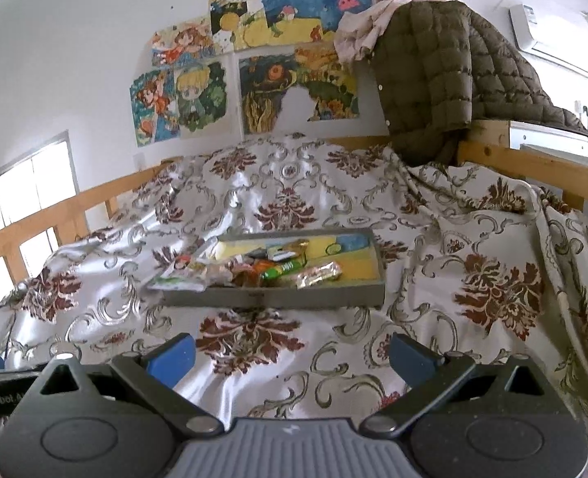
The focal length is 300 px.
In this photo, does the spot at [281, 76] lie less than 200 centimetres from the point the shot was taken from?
yes

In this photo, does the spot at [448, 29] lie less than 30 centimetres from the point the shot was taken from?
no

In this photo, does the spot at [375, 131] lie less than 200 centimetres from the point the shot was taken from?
yes

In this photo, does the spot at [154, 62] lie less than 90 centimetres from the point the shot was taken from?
no

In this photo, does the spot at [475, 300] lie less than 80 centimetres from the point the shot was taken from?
yes

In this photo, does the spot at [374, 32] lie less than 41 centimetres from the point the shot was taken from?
no

